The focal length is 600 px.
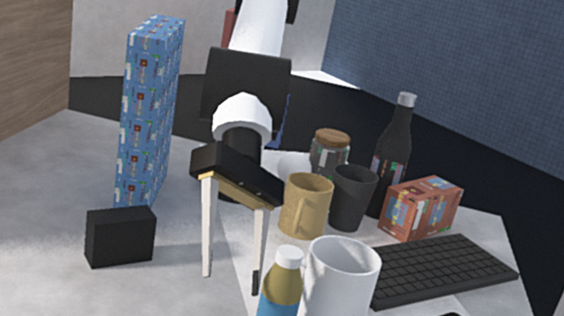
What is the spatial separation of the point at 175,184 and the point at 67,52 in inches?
17.15

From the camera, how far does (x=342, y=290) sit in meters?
0.715

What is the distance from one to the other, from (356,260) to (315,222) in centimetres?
19.5

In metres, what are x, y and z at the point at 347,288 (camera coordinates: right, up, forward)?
(0.076, -0.153, 0.714)

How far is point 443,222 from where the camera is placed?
1.101 m

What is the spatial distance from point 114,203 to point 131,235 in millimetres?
139

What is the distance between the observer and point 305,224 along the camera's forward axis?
976 millimetres

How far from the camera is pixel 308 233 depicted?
0.984 meters

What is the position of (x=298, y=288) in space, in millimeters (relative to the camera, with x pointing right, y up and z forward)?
(18, -147, 678)

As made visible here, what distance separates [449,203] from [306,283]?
439 mm

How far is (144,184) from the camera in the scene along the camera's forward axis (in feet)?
3.017

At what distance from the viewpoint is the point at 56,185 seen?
0.999 metres

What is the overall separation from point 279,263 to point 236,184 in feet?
0.354

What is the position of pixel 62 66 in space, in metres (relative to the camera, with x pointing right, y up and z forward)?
(-0.475, 0.199, 1.278)

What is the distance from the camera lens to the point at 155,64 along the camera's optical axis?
849 mm

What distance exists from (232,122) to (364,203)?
1.203 ft

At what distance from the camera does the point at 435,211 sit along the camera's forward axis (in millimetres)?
1064

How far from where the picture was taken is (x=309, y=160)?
1.166 meters
